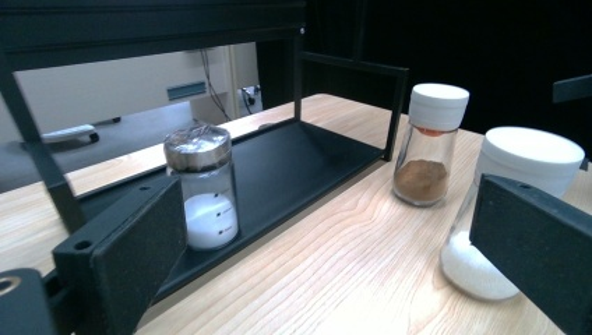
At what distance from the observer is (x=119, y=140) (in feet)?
7.01

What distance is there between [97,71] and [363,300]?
163.0cm

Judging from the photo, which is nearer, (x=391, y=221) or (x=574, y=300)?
(x=574, y=300)

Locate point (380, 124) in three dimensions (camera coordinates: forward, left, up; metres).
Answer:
(0.617, -0.172, 0.088)

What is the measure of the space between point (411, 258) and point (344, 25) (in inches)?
40.36

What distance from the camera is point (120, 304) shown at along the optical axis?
6.6cm

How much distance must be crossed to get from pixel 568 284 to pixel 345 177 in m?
0.35

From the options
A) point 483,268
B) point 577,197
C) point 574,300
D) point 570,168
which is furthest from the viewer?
point 577,197

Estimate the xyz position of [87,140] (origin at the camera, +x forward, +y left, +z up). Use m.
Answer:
(2.114, 1.466, 0.196)

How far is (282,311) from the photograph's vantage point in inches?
9.83

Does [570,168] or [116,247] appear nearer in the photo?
[116,247]

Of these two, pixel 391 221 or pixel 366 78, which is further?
pixel 366 78

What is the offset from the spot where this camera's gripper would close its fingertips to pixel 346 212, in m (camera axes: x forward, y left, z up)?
(0.250, -0.051, -0.046)

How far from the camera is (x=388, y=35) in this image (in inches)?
37.43

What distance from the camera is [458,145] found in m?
0.54

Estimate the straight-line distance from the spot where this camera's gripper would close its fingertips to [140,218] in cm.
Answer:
6.2

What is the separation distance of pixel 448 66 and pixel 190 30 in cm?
71.7

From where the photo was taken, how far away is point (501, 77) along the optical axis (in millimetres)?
729

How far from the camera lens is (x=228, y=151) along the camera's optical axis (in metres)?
0.27

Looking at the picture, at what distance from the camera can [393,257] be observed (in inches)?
11.84

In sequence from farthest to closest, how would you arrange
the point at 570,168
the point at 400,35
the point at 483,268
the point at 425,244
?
the point at 400,35, the point at 425,244, the point at 483,268, the point at 570,168

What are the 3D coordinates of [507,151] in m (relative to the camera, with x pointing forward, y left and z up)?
(0.201, -0.141, 0.011)

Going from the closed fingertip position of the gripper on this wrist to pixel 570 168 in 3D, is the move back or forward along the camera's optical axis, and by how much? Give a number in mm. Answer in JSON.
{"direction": "forward", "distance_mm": 76}

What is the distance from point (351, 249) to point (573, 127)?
0.66 metres

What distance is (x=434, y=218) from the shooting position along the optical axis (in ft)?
1.17

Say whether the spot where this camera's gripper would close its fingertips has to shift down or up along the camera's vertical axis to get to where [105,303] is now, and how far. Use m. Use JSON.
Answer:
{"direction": "down", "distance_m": 0.020}

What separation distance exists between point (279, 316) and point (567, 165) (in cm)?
22.7
